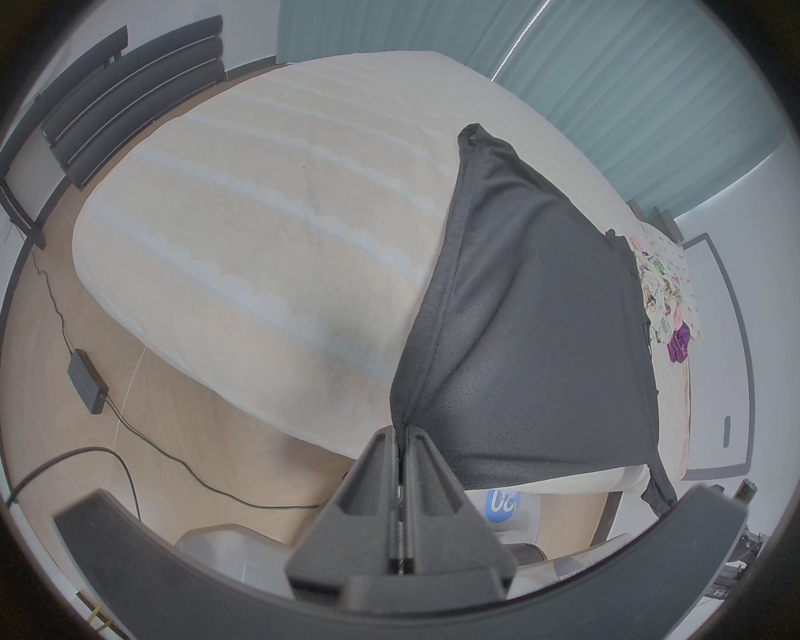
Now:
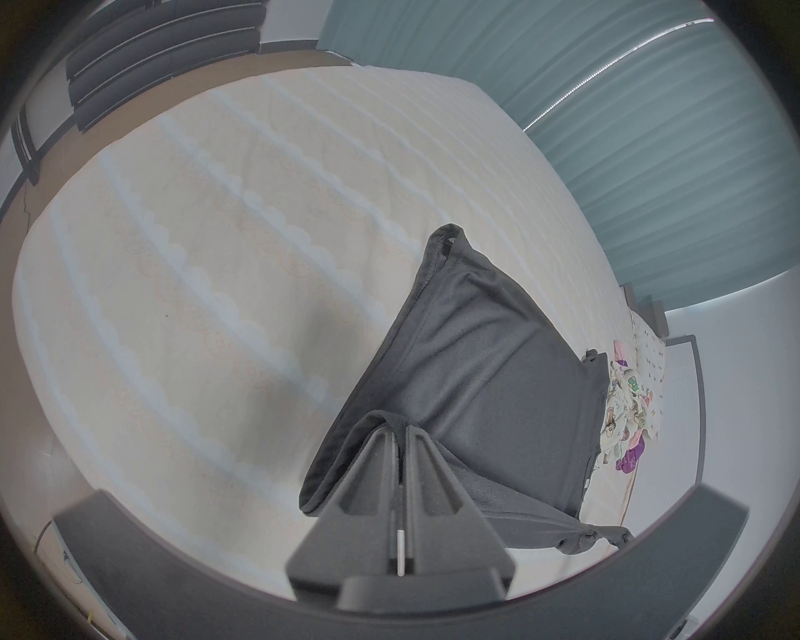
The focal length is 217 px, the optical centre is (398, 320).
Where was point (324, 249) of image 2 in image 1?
[398, 140]
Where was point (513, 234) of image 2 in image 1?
[512, 143]
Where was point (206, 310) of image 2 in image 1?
[335, 164]
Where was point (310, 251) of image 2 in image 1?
[390, 141]
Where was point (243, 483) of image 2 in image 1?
[389, 263]
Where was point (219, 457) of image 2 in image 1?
[366, 244]
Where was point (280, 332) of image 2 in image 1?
[391, 174]
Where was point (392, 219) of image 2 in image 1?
[429, 129]
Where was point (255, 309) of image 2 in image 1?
[370, 163]
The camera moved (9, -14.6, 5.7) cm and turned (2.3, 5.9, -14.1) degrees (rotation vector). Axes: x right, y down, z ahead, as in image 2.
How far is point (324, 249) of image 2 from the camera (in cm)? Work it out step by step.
In image 1: (398, 140)
Lens distortion: too large to triangulate
Depth by eye ≈ 16.7 cm
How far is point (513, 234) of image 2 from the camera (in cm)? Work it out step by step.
In image 1: (512, 143)
Lens distortion: too large to triangulate
Depth by eye ≈ 32.1 cm
